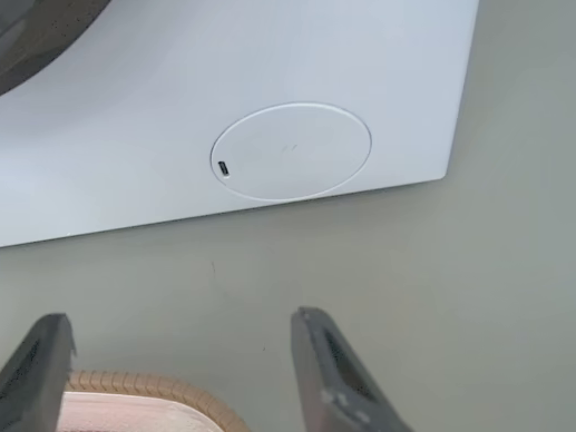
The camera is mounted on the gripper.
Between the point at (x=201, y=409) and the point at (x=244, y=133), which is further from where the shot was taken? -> point at (x=244, y=133)
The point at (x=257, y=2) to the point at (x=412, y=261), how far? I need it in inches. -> 9.3
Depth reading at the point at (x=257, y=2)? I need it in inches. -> 10.1
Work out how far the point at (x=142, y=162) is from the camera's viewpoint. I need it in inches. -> 13.9
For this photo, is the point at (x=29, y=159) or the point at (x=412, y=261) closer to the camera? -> point at (x=29, y=159)
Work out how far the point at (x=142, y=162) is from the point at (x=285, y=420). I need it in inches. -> 7.9
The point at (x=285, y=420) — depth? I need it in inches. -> 14.7
